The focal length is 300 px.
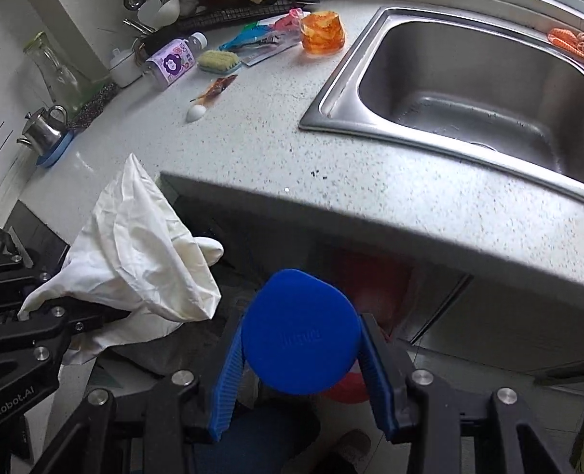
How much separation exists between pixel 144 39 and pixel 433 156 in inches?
23.92

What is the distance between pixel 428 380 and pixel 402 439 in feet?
0.061

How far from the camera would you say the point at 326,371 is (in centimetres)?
9.6

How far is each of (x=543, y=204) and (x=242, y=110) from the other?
1.115 feet

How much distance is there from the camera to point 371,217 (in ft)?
0.725

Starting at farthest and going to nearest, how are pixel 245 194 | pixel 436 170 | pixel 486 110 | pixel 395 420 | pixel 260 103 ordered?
pixel 486 110, pixel 260 103, pixel 245 194, pixel 436 170, pixel 395 420

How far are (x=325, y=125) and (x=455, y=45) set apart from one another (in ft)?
1.261

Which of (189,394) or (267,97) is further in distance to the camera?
(267,97)

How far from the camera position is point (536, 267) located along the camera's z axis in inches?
6.44

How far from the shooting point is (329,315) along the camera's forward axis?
10.3 centimetres

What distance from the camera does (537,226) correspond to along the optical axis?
176 millimetres

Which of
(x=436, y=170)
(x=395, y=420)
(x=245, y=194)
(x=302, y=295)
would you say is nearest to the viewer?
(x=395, y=420)

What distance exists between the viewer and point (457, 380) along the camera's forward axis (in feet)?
2.383

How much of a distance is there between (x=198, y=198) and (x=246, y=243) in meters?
0.168

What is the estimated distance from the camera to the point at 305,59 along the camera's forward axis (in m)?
0.365

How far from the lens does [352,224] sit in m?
0.235

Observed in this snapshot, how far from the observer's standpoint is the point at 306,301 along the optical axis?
10.5 centimetres

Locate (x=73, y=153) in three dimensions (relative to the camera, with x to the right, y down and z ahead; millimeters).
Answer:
(-446, -173, 459)

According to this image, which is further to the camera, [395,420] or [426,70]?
[426,70]

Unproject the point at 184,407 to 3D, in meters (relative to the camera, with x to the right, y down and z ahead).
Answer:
(-0.031, 0.047, 0.068)

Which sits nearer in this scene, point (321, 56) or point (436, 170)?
point (436, 170)

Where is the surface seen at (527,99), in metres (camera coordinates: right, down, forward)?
(0.461, -0.278, 0.394)

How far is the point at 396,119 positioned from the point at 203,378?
21.82 inches
